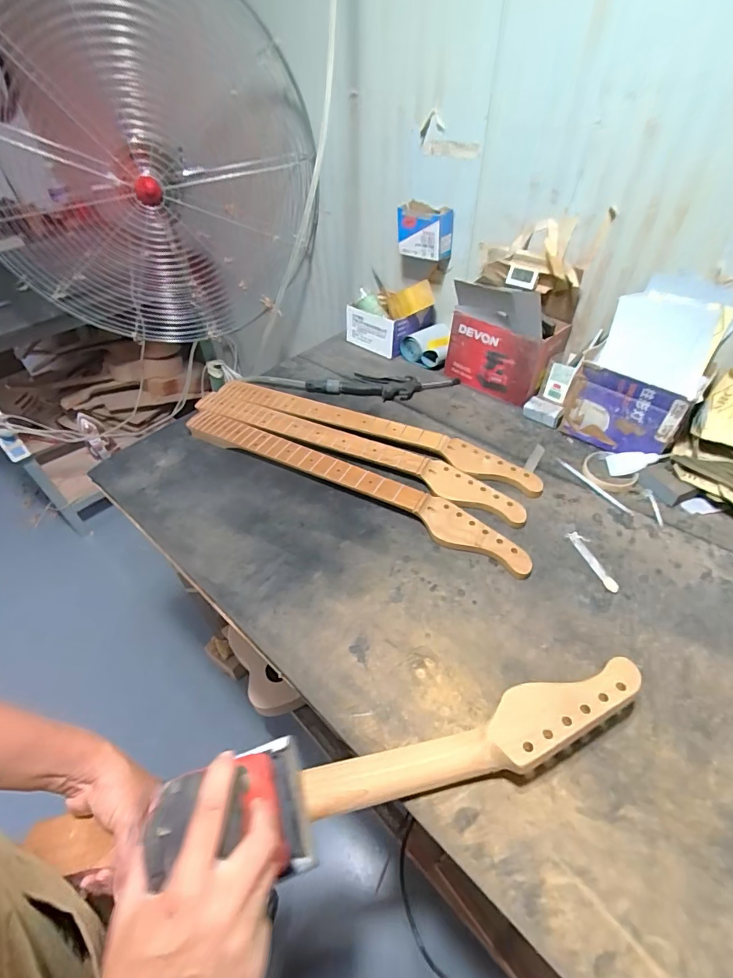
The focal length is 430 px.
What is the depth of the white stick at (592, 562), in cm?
62.0
